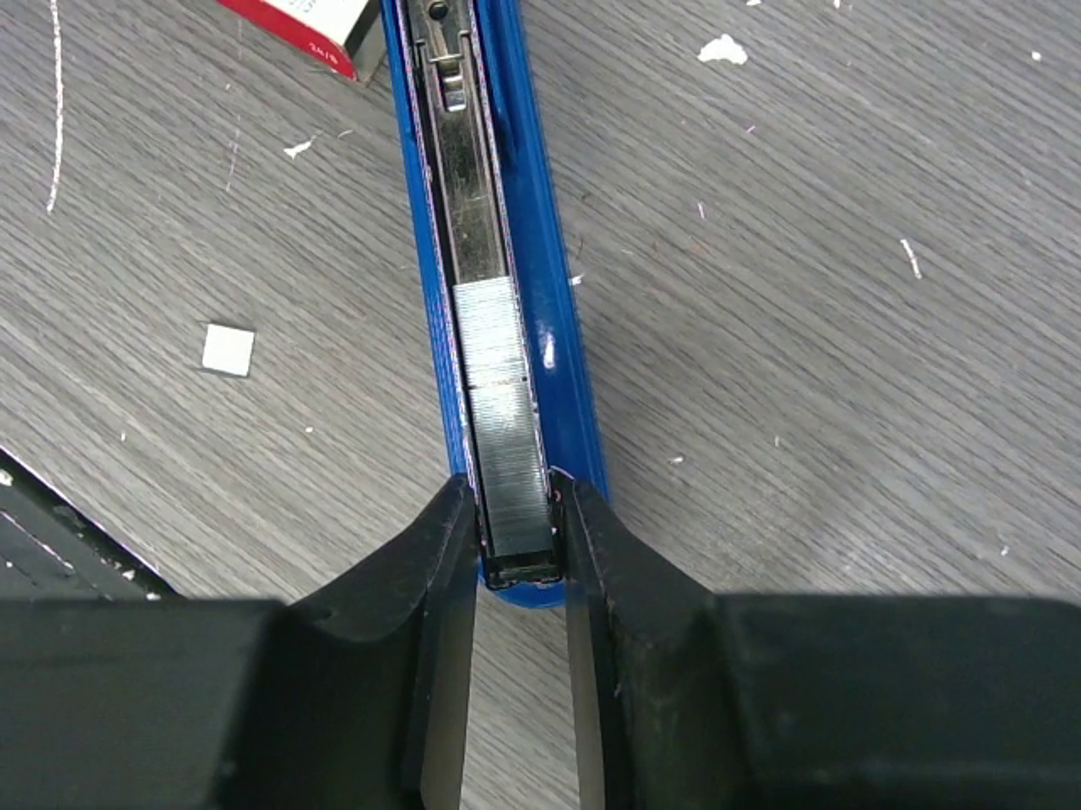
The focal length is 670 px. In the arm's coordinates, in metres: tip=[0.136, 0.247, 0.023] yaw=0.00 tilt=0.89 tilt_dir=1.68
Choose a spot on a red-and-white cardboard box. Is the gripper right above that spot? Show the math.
Red-and-white cardboard box: at (340, 32)
Spot straight below the gripper: (521, 491)
Error right in the image ≈ -0.039 m
Error up in the image ≈ 0.103 m
Image right, in the arm's axes = (cos(yaw), sin(yaw)) = (cos(0.00), sin(0.00)) = (1.000, 0.000)
Image up, in the arm's axes = (-sin(yaw), cos(yaw)) = (0.000, 1.000)
Move = error right × image right + error up × image up = -0.039 × (1.000, 0.000) + 0.103 × (0.000, 1.000) = (-0.039, 0.103) m
Target = tip + move = (0.136, 0.247) + (-0.039, 0.103) = (0.097, 0.350) m
Length of the move = √((-0.039)² + 0.103²) = 0.110 m
Lined up (within 0.02 m)? 0.110 ≥ 0.02, so no
